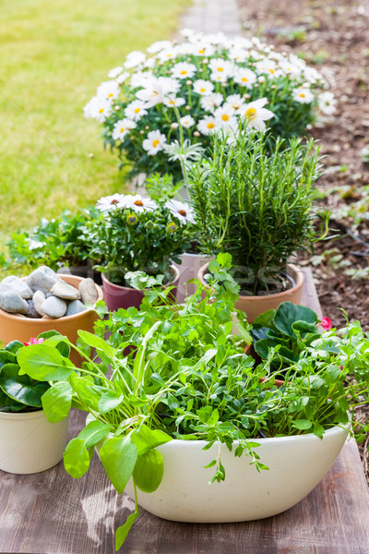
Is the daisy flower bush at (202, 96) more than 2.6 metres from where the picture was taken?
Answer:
no
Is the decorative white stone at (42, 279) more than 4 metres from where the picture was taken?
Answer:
no
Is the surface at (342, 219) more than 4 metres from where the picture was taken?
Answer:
no
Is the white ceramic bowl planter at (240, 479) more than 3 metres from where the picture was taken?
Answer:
no
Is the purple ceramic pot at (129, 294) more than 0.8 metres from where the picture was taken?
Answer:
yes
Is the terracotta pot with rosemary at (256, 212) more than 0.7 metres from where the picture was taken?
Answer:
yes
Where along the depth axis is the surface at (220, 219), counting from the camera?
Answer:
1.57 metres
